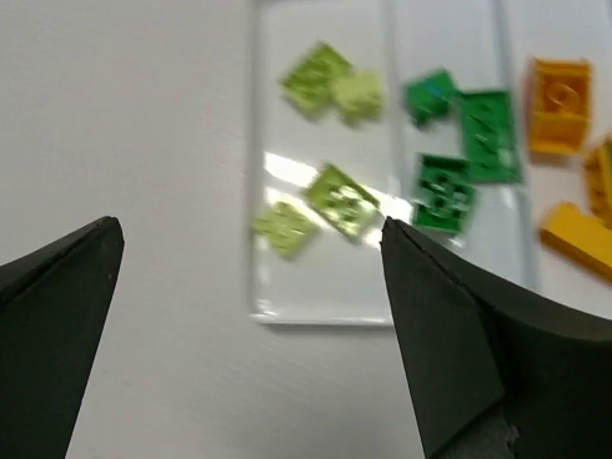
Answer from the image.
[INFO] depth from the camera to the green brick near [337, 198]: 13.3 inches
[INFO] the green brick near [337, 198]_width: 1.3 inches
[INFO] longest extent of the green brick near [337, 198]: 1.9 inches
